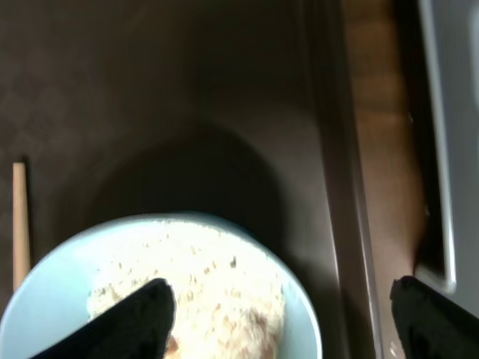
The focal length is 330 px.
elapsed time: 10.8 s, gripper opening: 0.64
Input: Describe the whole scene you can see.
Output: A pale bluish dish holding cream-coloured, lumpy food sits on a dark surface, with the dark tips of your gripper in front. A thin, light brown stick lies to the left of the dish. On the right, past the edge of the dark surface, there is brown wood and part of a grey object.
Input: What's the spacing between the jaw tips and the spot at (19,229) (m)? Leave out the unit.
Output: 0.137
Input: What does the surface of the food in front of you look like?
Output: It is pale cream and bumpy, with browned patches toward the bottom.
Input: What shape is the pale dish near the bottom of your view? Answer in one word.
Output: Round
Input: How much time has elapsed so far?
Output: 10.8 s have elapsed so far.
